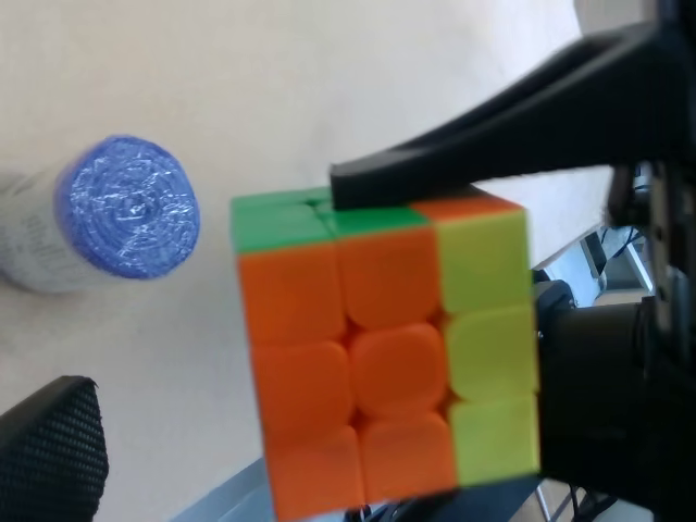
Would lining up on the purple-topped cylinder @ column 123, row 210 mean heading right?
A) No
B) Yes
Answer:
A)
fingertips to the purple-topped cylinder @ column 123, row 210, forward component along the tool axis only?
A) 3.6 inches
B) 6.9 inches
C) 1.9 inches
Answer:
B)
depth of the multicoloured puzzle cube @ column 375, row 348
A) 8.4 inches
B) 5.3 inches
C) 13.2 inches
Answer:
B)
